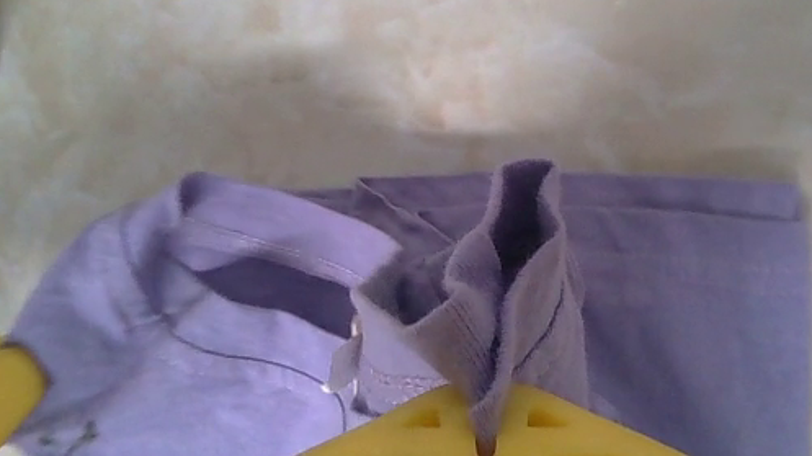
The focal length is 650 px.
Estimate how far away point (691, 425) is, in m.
0.191
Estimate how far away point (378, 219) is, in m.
0.237
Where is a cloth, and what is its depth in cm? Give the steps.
Location: (187, 327)
Endpoints: (40, 362), (809, 360)
Size in pixels = sqrt((809 - 40)^2 + (362 - 360)^2) = 769 px
Actual size ≈ 21.6 cm
Distance from the camera = focal length * actual size / size in pixels = 650 * 21.6 / 769 = 18.3 cm
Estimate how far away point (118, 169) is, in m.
0.310
